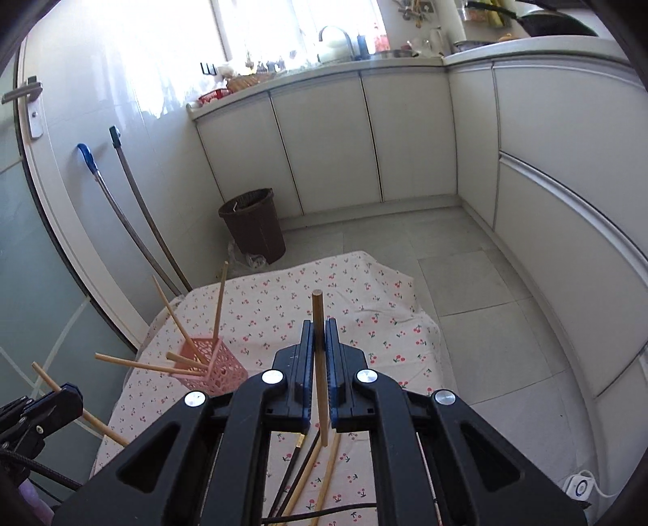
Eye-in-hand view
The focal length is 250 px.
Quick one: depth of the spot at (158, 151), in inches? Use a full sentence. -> The spot at (158, 151) has a depth from the camera of 29.8 in.
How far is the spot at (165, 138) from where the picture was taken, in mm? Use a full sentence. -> Relative to the camera, the spot at (165, 138) sits at a depth of 790 mm.
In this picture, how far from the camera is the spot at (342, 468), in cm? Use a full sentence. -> Looking through the camera, the spot at (342, 468) is about 23.5 cm away.
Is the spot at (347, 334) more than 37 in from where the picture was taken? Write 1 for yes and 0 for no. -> 0
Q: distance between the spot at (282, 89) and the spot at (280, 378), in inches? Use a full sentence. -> The spot at (280, 378) lies at a distance from the spot at (282, 89) of about 45.6 in.
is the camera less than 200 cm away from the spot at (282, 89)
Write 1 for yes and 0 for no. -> 1
